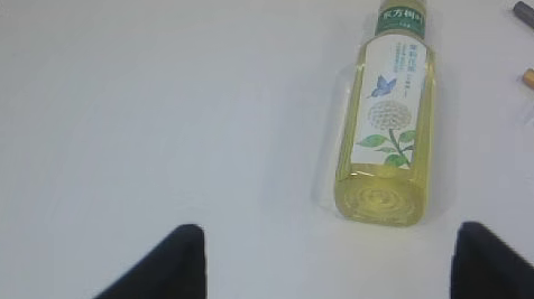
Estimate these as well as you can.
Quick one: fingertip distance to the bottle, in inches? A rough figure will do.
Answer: The bottle is 10 inches away.
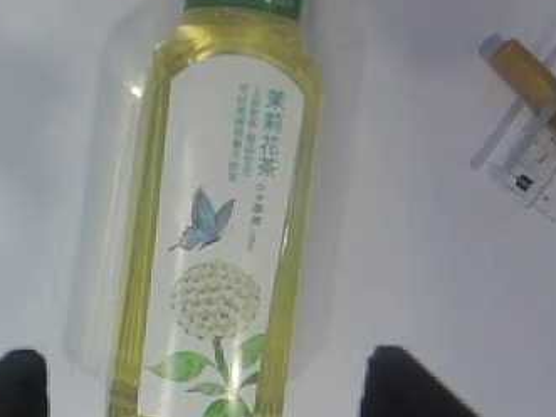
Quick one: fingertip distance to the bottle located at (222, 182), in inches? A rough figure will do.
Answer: The bottle located at (222, 182) is 6 inches away.
